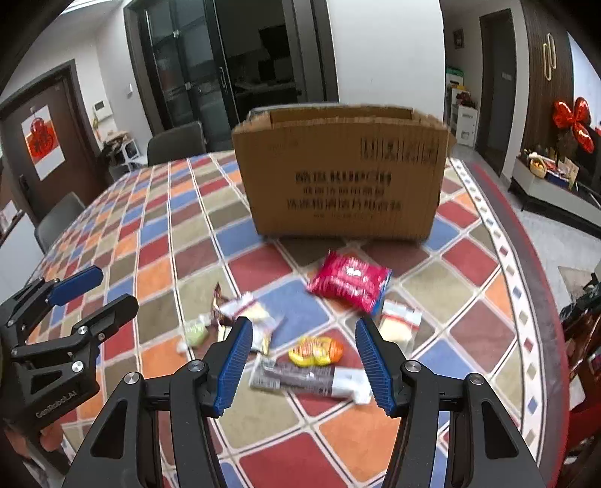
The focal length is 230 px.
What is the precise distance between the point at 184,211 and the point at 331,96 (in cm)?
107.9

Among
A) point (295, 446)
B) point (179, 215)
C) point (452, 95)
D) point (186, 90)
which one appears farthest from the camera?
point (452, 95)

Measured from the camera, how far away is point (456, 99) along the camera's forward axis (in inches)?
85.43

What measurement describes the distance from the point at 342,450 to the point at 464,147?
353.4 cm

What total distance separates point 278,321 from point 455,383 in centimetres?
17.9

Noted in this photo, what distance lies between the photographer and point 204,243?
330 mm

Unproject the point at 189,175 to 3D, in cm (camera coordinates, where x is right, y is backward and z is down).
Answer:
(-31.8, -56.0, -23.1)

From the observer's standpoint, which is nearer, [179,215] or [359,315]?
[359,315]

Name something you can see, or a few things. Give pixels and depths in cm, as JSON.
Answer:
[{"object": "grey bar wrapper", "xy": [308, 377], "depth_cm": 16.9}, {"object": "green candy", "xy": [195, 332], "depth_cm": 21.5}, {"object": "yellow-orange packet", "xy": [316, 351], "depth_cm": 18.1}, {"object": "open cardboard box", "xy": [342, 176], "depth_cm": 22.8}, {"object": "pink-red bag", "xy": [349, 282], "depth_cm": 22.3}]

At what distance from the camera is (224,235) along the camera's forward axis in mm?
336

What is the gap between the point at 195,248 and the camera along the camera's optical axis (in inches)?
12.80

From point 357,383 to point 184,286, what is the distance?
0.237 meters

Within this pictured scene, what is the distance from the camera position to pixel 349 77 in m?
0.924

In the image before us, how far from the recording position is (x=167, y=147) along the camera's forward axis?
0.779m

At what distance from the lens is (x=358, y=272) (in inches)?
8.99

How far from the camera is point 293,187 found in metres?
0.247

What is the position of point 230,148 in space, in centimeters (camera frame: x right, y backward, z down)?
(-56.3, -157.3, -84.4)

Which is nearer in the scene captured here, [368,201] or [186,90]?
[368,201]
